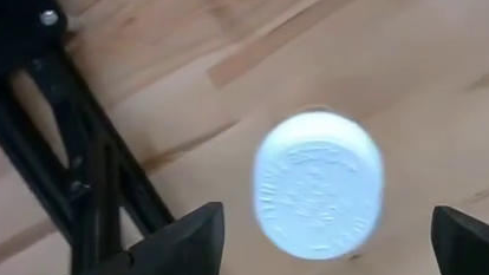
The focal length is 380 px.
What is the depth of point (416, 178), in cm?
28.3
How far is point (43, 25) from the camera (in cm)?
25.1
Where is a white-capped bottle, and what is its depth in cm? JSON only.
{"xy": [318, 185], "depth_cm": 15.2}
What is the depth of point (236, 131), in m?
0.284
